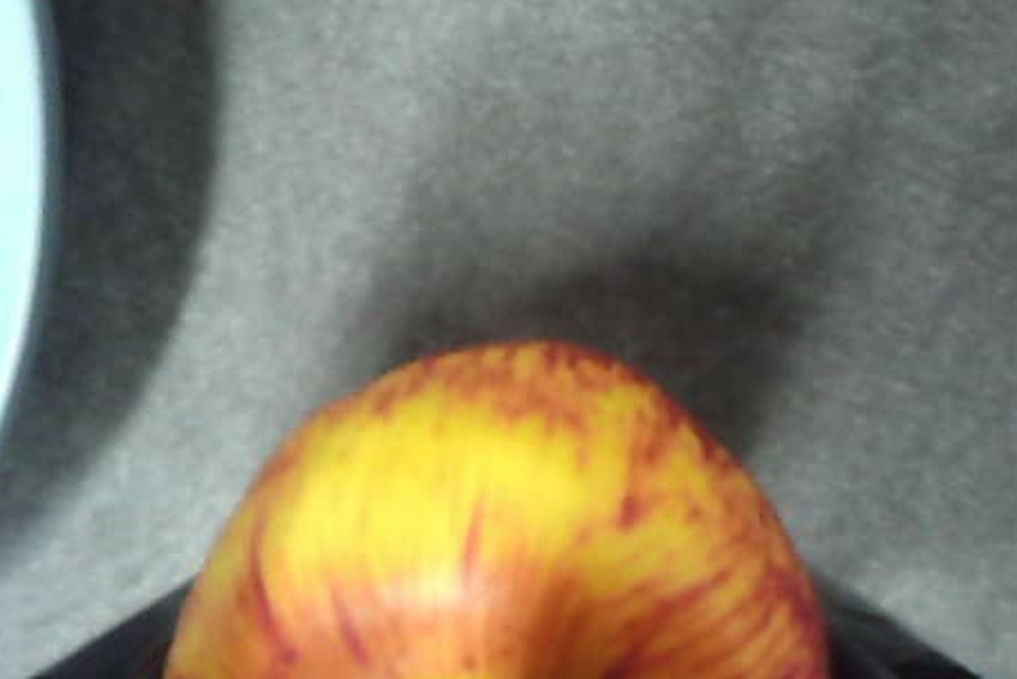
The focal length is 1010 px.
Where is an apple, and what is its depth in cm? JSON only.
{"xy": [502, 610], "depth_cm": 8.2}
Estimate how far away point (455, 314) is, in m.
0.14
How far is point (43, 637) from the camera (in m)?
0.16
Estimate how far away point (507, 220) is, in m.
0.14
